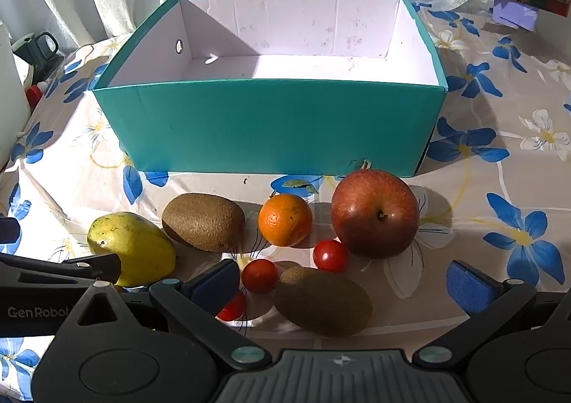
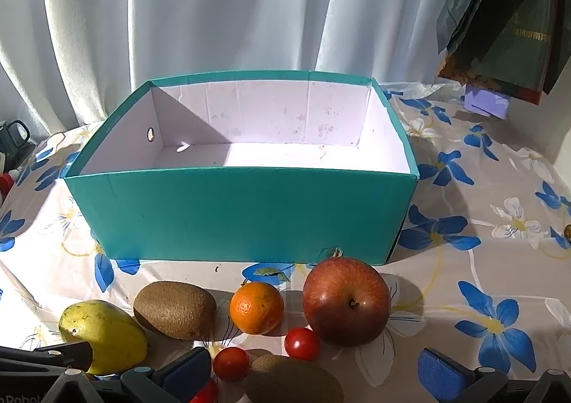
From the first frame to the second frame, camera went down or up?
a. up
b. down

a. up

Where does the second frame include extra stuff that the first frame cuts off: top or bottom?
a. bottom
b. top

b. top

